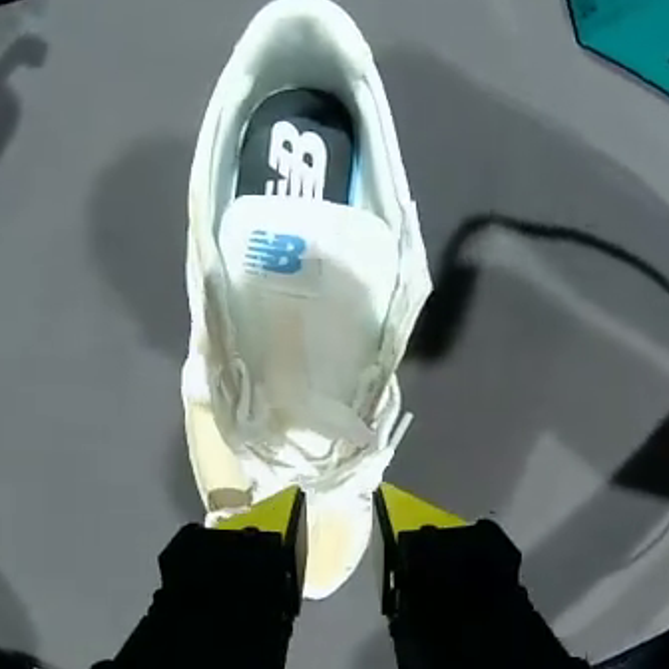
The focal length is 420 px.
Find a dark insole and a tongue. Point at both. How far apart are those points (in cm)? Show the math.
Dark insole: at (305, 116), depth: about 15.9 cm
Tongue: at (311, 265), depth: about 14.7 cm
Gap across the image: about 6.7 cm
Depth gap = 15.9 - 14.7 = 1.2 cm
Total distance = sqrt(gap across the image^2 + depth gap^2) = sqrt(6.7^2 + 1.2^2) = 6.8 cm
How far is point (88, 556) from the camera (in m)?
0.23
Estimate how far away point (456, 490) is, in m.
0.26
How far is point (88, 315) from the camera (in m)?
0.23
